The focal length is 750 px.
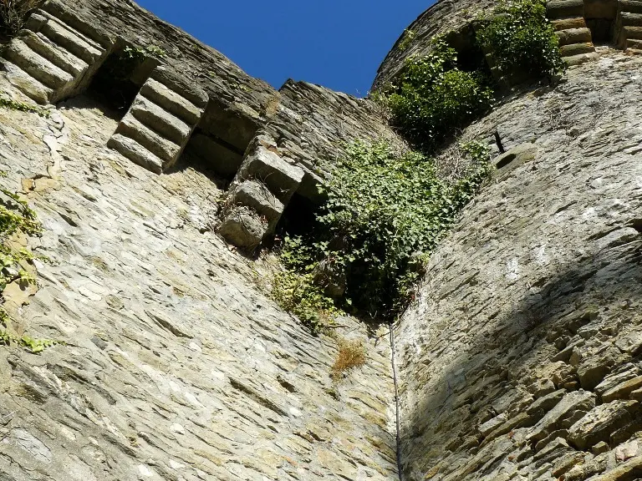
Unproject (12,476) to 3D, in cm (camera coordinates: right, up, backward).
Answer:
(-119, -91, -291)

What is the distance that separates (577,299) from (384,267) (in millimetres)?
1962

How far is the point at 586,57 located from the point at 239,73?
3625 mm

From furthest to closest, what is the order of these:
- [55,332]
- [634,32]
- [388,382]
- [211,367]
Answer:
[634,32]
[388,382]
[211,367]
[55,332]

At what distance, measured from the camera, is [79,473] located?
3.15 meters

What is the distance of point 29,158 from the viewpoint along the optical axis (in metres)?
4.79

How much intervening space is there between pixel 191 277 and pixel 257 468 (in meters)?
1.50

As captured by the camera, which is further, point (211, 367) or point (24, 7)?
point (24, 7)

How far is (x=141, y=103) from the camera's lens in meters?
5.86

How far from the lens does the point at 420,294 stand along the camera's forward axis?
5.86m

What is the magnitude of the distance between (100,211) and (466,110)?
4.52 metres

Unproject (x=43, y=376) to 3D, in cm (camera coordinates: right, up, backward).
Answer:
(-126, -62, -342)

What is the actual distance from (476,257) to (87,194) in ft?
9.20

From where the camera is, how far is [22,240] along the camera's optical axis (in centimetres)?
408

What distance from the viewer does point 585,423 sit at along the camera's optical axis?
3649 millimetres

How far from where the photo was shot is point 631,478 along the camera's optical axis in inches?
129

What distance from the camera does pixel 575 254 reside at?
468 centimetres

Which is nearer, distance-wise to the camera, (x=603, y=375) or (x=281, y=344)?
(x=603, y=375)

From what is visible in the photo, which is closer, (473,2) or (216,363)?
(216,363)

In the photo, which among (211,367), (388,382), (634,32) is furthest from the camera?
(634,32)

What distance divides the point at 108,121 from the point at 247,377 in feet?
8.23

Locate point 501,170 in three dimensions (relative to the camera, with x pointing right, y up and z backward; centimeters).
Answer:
(156, 60, -644)

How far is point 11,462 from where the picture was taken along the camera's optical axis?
9.67ft
